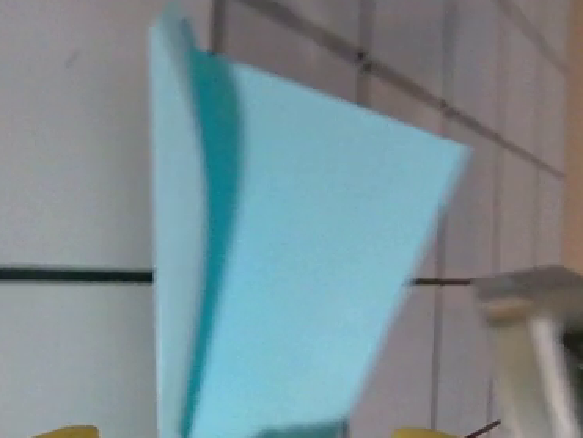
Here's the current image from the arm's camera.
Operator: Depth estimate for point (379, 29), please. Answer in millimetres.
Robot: 302
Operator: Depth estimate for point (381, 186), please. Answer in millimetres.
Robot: 135
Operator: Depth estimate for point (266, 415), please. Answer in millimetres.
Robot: 145
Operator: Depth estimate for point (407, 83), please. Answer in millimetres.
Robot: 329
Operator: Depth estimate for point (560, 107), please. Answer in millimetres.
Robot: 597
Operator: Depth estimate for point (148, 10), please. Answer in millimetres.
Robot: 181
